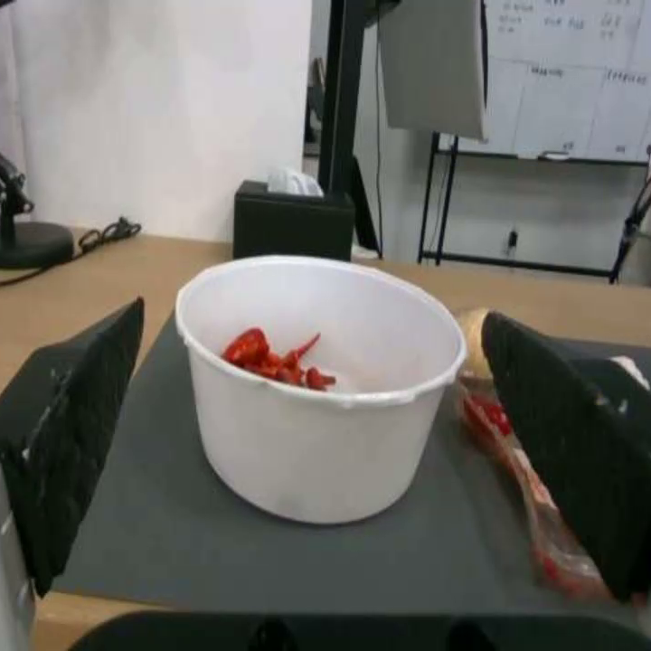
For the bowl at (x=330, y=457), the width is 18.2 cm.
